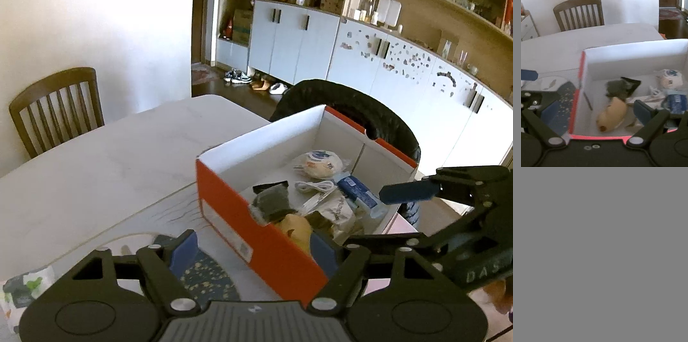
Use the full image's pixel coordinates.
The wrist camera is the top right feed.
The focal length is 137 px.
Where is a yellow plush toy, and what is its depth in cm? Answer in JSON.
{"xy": [614, 114], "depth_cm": 25.6}
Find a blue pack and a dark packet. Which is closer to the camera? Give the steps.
Blue pack: pixel (677, 103), depth ~ 23.4 cm
Dark packet: pixel (623, 87), depth ~ 31.3 cm
Compare the depths: 23.4 < 31.3
Closer: blue pack
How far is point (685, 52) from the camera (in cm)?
30.4
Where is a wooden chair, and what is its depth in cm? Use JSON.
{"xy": [578, 13], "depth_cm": 122.1}
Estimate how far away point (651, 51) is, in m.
0.314
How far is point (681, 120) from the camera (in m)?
0.068
